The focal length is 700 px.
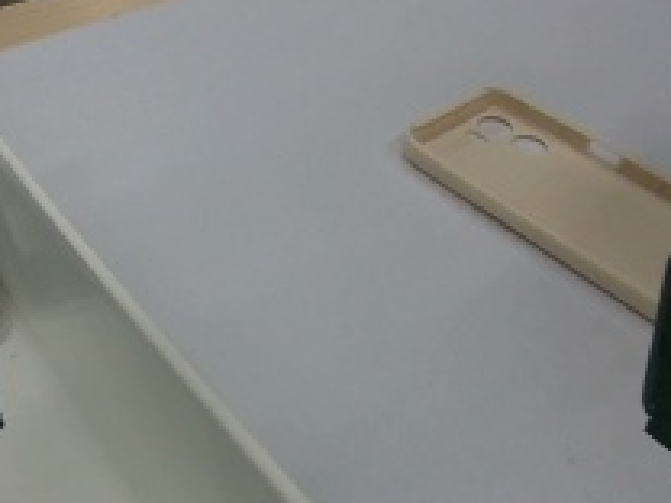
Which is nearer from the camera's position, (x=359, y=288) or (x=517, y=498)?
(x=517, y=498)

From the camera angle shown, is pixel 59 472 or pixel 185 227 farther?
pixel 185 227

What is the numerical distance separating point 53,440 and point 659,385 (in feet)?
0.60

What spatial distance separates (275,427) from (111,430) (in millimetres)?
59

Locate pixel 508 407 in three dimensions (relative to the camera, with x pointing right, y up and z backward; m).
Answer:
(0.059, -0.054, -0.251)

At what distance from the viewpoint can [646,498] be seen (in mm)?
233

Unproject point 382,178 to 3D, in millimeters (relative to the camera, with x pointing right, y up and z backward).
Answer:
(22, 35, -339)

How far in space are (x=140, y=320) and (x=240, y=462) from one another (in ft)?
0.11

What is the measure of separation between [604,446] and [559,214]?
12.2cm

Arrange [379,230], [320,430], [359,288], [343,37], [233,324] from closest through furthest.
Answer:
[320,430]
[233,324]
[359,288]
[379,230]
[343,37]

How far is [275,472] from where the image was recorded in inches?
4.61

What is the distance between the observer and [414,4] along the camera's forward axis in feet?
1.59

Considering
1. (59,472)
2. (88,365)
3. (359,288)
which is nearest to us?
(88,365)

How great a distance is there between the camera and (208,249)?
289 millimetres

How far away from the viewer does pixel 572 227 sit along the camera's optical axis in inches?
12.92

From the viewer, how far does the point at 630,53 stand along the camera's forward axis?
0.46 meters

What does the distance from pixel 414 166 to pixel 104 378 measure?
0.21 meters

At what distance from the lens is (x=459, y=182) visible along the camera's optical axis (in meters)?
0.33

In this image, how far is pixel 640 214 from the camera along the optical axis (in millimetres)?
341

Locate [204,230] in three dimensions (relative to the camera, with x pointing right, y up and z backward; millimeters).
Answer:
(-57, 9, -298)

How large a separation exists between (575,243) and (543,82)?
0.486 ft

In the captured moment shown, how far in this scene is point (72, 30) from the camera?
41.1cm

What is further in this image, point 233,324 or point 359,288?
point 359,288
